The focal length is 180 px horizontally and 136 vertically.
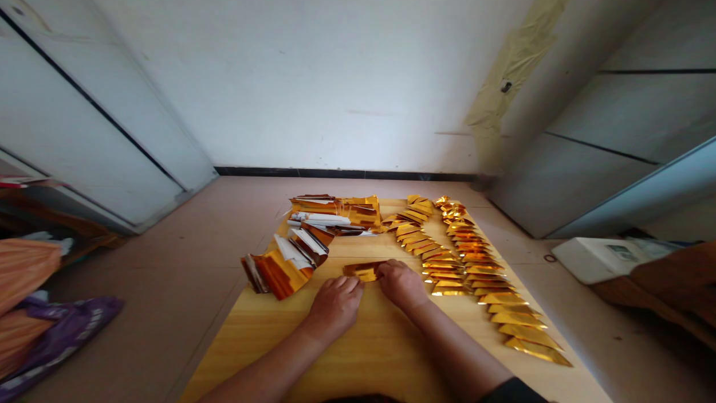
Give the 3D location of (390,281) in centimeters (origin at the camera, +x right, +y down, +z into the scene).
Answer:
(6.0, 19.4, 32.8)

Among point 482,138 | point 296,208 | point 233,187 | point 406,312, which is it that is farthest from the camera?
point 233,187

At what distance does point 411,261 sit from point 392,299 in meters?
0.138

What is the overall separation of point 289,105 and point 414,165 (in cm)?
116.4

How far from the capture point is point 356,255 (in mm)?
450

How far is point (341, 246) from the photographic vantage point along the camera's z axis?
0.479 meters

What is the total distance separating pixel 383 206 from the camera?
1.983 ft

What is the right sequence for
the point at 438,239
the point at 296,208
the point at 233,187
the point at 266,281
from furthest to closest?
the point at 233,187
the point at 296,208
the point at 438,239
the point at 266,281

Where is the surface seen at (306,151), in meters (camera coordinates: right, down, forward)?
(-0.424, -0.552, 1.521)

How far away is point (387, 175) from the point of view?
1.818 m

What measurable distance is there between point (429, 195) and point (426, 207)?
1.068 metres

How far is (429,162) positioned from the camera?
1.606m

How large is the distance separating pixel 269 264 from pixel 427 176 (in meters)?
1.939

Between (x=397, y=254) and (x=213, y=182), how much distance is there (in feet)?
6.273

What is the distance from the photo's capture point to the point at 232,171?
172.8 cm

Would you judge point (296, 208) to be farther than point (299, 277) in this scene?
Yes

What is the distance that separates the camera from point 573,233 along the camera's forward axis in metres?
1.095

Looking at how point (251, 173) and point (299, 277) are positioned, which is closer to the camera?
point (299, 277)

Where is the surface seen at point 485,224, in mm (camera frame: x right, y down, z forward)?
(960, 226, 1292)

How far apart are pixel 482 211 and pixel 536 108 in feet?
3.140

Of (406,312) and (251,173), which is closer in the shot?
(406,312)

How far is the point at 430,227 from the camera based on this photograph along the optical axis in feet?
1.730

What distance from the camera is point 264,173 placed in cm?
169.9
